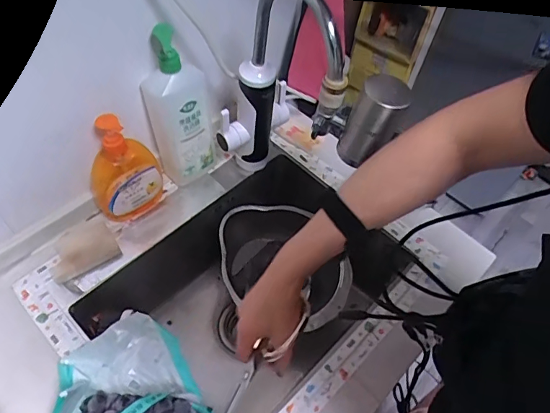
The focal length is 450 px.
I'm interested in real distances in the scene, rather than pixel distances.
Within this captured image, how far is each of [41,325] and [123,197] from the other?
0.689 ft

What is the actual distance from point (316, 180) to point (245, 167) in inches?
5.03

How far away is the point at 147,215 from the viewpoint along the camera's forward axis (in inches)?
28.81

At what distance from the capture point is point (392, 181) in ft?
1.343

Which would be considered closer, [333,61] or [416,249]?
[333,61]

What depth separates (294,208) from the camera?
2.721 feet

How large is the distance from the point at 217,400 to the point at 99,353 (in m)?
0.259

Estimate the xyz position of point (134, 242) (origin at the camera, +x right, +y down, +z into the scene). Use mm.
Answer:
(-226, 58, 723)

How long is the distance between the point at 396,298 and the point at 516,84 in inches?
15.99

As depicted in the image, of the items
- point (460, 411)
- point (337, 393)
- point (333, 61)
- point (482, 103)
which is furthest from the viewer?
point (337, 393)

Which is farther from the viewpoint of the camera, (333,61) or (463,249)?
(463,249)

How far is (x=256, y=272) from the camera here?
91.2cm

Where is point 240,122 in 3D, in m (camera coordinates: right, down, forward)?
(-0.055, -0.135, 0.722)

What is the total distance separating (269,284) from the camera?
1.547 feet

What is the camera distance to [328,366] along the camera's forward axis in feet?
2.049

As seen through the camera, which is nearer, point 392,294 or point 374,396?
point 374,396

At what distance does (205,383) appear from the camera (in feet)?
2.585

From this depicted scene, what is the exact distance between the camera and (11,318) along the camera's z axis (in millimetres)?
622

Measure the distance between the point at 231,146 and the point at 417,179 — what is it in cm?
36.8

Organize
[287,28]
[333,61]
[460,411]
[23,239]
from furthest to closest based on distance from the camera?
[287,28], [23,239], [333,61], [460,411]

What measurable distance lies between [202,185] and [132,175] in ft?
0.442

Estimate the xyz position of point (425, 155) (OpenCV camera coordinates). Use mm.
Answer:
(134, -45, 401)

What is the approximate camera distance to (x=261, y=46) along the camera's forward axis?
0.609m
